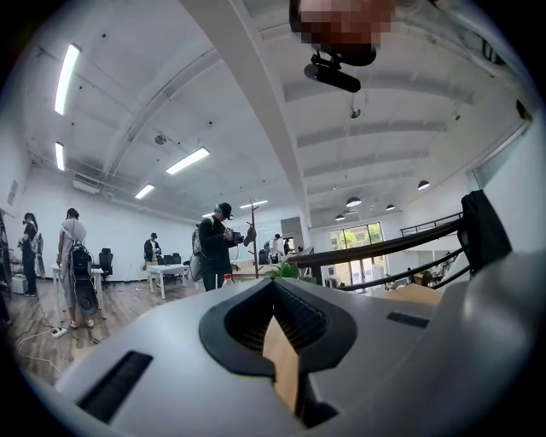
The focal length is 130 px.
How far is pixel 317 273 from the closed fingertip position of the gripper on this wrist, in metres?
0.665

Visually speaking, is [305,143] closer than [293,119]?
No

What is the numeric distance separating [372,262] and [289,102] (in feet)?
26.586

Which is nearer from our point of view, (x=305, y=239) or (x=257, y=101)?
(x=257, y=101)

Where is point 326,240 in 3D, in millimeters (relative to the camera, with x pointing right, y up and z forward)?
(2681, -1162, 6083)

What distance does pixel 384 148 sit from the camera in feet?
9.774

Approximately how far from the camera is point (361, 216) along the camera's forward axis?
5.676 metres

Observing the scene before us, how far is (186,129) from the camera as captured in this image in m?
1.995

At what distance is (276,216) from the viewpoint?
17.791 feet

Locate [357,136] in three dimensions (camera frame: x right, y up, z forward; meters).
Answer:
(2.154, 2.045, 2.582)

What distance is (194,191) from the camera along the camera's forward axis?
174.51 inches

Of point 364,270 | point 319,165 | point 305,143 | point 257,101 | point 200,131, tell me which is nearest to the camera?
point 257,101

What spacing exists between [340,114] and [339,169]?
6.824 feet

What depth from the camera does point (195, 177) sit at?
142.58 inches

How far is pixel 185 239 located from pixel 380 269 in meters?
9.591

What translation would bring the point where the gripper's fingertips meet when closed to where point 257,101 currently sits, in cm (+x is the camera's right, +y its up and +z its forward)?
(-11.5, 85.9, 61.0)

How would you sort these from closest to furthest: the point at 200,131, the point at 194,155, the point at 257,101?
1. the point at 257,101
2. the point at 194,155
3. the point at 200,131

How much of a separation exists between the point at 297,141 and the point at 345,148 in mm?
1448

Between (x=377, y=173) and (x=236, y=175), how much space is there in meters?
5.563

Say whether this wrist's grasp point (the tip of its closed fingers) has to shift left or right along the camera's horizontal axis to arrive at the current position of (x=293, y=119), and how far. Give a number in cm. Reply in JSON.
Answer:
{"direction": "right", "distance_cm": 41.8}

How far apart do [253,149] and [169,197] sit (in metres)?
4.108

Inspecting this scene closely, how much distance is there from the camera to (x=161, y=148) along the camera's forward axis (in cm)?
224.9

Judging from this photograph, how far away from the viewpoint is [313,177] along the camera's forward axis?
4385 millimetres

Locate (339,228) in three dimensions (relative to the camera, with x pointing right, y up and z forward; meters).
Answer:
(3.283, -0.559, 5.918)

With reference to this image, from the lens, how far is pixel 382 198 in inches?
219.88

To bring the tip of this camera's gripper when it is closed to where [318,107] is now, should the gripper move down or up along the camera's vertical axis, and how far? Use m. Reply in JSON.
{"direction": "up", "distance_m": 2.201}

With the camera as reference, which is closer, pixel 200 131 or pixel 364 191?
pixel 200 131
